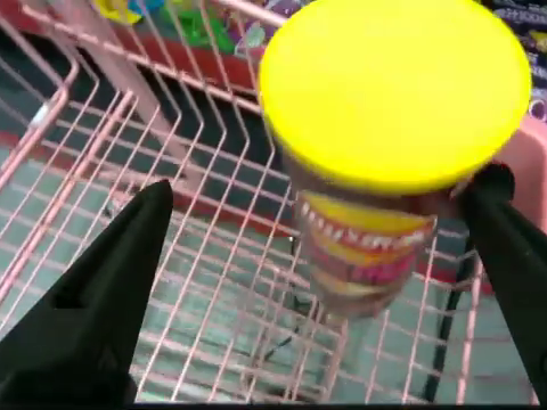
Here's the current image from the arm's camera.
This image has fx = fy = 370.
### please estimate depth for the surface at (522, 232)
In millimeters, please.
96 millimeters

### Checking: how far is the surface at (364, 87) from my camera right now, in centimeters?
10.6 centimeters

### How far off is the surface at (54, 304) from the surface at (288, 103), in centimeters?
7.7 centimeters

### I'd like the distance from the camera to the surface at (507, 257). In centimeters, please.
9.6 centimeters

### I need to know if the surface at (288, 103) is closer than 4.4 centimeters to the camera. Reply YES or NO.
NO

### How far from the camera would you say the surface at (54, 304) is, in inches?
3.2 inches

